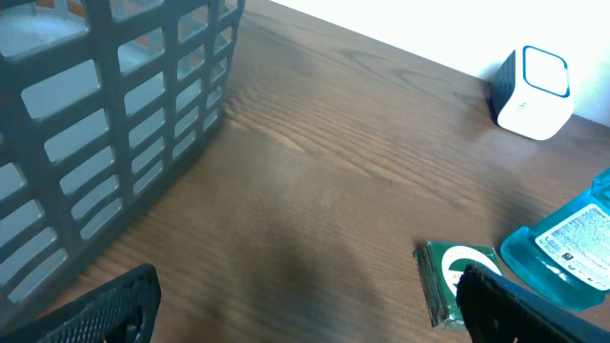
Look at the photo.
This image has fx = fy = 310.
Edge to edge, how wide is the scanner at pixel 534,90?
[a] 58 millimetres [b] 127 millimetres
b
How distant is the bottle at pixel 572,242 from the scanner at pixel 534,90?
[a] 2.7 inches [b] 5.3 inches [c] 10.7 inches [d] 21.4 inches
c
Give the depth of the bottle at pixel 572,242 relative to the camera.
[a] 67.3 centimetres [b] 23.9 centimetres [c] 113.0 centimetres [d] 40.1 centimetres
b
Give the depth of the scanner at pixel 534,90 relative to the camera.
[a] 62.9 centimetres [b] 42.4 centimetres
b
